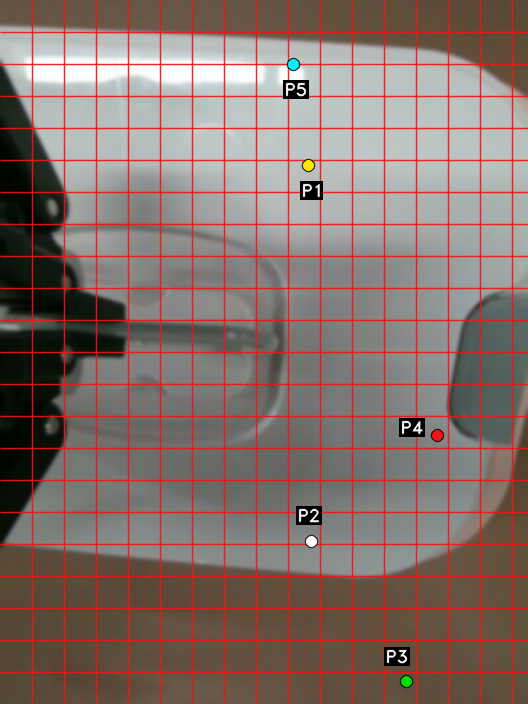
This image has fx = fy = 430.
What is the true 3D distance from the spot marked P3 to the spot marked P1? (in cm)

47.9 centimeters

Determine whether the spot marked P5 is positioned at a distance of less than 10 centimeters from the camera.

no

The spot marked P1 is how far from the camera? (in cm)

18.1 centimeters

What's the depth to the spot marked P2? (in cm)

20.8 centimeters

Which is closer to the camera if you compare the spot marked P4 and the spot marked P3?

the spot marked P4

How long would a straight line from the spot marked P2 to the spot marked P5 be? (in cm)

21.1 centimeters

